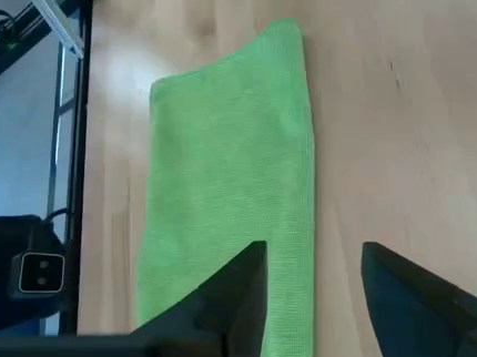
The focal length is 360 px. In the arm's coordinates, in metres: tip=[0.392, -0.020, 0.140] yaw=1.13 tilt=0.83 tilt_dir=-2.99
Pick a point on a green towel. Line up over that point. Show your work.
Green towel: at (230, 177)
Spot straight below the gripper: (421, 285)
Gap right in the image ≈ -0.157 m
Gap up in the image ≈ 0.100 m
Image right, in the arm's axes = (cos(yaw), sin(yaw)) = (cos(1.13), sin(1.13)) = (0.427, 0.904)
Image up, in the arm's axes = (-sin(yaw), cos(yaw)) = (-0.904, 0.427)
Move = gap right × image right + gap up × image up = -0.157 × (0.427, 0.904) + 0.100 × (-0.904, 0.427) = (-0.157, -0.099) m
New position = tip + move = (0.392, -0.020) + (-0.157, -0.099) = (0.235, -0.119) m
Length of the move = √((-0.157)² + (-0.099)²) = 0.186 m
Lined up to begin with (within 0.02 m)? 0.186 ≥ 0.02, so no
